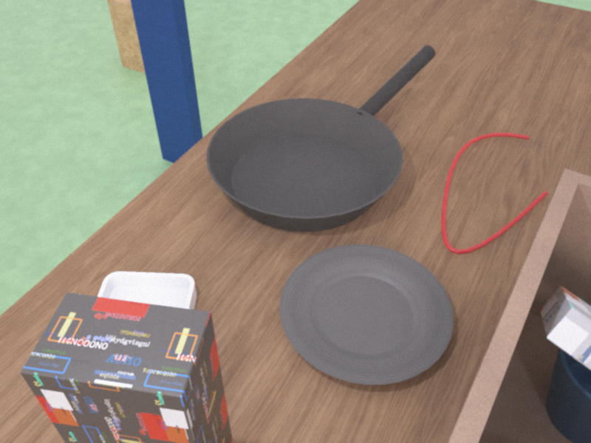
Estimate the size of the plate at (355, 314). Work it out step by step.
True size ≈ 16.9 cm
Edge pixels: (280, 314), (452, 314)
Size in pixels = 452 - 280 = 172 px
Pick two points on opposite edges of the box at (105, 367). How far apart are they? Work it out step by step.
True size ≈ 12.2 cm
Edge pixels: (23, 367), (219, 367)
Size in pixels = 219 - 23 = 196 px
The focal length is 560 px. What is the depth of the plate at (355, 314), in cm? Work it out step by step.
Depth = focal length · true size / size in pixels = 560 · 16.9 / 172 = 55.0 cm
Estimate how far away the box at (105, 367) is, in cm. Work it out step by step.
Depth = focal length · true size / size in pixels = 560 · 12.2 / 196 = 34.9 cm
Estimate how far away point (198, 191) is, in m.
0.705
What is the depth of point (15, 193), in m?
2.052
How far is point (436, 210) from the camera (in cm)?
68.2
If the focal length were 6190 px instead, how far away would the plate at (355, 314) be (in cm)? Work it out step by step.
Depth = focal length · true size / size in pixels = 6190 · 16.9 / 172 = 608.2 cm
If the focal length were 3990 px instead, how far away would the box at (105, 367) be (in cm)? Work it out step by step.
Depth = focal length · true size / size in pixels = 3990 · 12.2 / 196 = 248.4 cm
